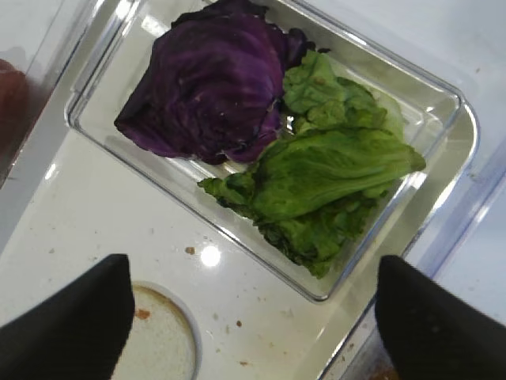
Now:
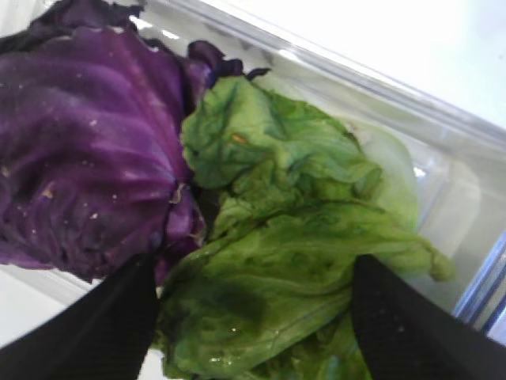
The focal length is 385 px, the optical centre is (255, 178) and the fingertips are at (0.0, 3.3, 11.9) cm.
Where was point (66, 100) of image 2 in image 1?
[225, 45]
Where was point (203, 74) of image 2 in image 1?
[298, 44]
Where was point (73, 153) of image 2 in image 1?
[220, 76]
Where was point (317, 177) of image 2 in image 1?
[358, 109]
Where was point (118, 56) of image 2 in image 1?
[255, 28]
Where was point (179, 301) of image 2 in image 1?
[267, 167]
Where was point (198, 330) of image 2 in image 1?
[273, 187]
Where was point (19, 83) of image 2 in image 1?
[202, 34]
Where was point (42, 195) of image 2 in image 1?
[194, 98]
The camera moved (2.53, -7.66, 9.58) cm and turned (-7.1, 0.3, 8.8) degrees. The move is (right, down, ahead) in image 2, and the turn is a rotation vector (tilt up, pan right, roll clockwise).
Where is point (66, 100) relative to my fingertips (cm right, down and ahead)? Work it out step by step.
In image 1: (225, 45)
Lens distortion: small
Without the rotation = (225, 45) rotated by (7.1, -0.3, -8.8) degrees = (197, -4)
Disparity in x = 197 − 66 = 131 px
Pixels from centre = 197 − 255 = -58 px
Depth = (focal length × move right − pixels from centre × move ahead) / disparity = (385 × 2.53 − (-58) × 9.58) / 131 = (974.05 − (-555.64)) / 131 = 1529.69 / 131 = 11.7 cm
Right of the camera = (x − centre x) × depth / focal length = (66 − 255) × 11.7 / 385 = -5.7 cm
Down from the camera = (y − centre y) × depth / focal length = (100 − 178) × 11.7 / 385 = -2.4 cm
Offset = (right, down, depth) − fingertips = (-5.7, -2.4, 11.7) − (0.0, 3.3, 11.9) = (-5.7, -5.7, -0.2) cm
Between the fingers? no
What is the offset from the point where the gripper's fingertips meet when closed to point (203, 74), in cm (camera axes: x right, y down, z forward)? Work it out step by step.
In image 1: (298, 44)
Lens distortion: small
Without the rotation = (298, 44) rotated by (7.1, -0.3, -8.8) degrees = (272, -17)
Disparity in y = -17 − 74 = -91 px
Pixels from centre = -17 − 178 = -195 px
Depth = (focal length × move down − pixels from centre × move ahead) / disparity = (385 × (-7.66) − (-195) × 9.58) / (-91) = (-2949.1 − (-1868.1)) / (-91) = -1081 / (-91) = 11.9 cm
Right of the camera = (x − centre x) × depth / focal length = (203 − 255) × 11.9 / 385 = -1.6 cm
Down from the camera = (y − centre y) × depth / focal length = (74 − 178) × 11.9 / 385 = -3.2 cm
Offset = (right, down, depth) − fingertips = (-1.6, -3.2, 11.9) − (0.0, 3.3, 11.9) = (-1.6, -6.5, 0.0) cm
Between the fingers? no
